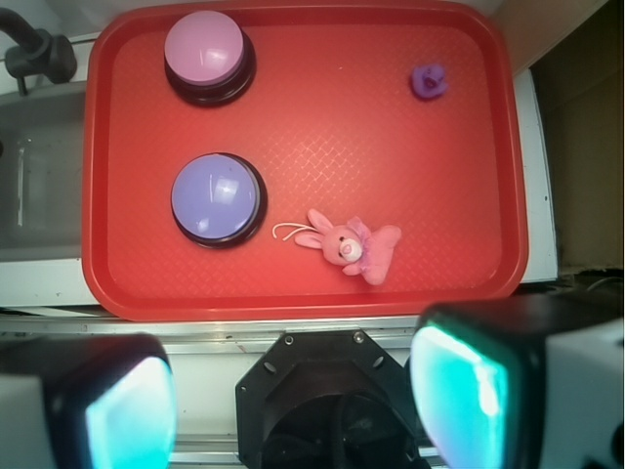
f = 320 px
Where along the depth axis is pixel 468,160, counting from the camera?
(a) 15.2 cm
(b) 122.2 cm
(c) 30.5 cm
(d) 61.0 cm
-> (c)
Where along the depth axis is pixel 271,171, counting from the camera?
(a) 15.0 cm
(b) 7.4 cm
(c) 30.1 cm
(d) 60.5 cm
-> (c)
Where along the depth axis is pixel 396,20, counting from the camera?
(a) 66.6 cm
(b) 31.0 cm
(c) 14.4 cm
(d) 6.7 cm
-> (b)
Where along the depth axis is pixel 63,213, counting from the camera?
(a) 14.1 cm
(b) 30.6 cm
(c) 3.0 cm
(d) 6.5 cm
-> (b)
Where along the depth axis is pixel 512,202, counting from the camera?
(a) 48.6 cm
(b) 29.1 cm
-> (b)
Where along the depth axis is pixel 128,167, counting from the camera?
(a) 9.7 cm
(b) 30.1 cm
(c) 17.1 cm
(d) 52.8 cm
-> (b)
Tell me the distance between pixel 128,167 and pixel 32,101.
(a) 21.6 cm
(b) 14.5 cm
-> (b)
What is the distance between the camera and pixel 32,101?
(a) 52.5 cm
(b) 31.4 cm
-> (b)
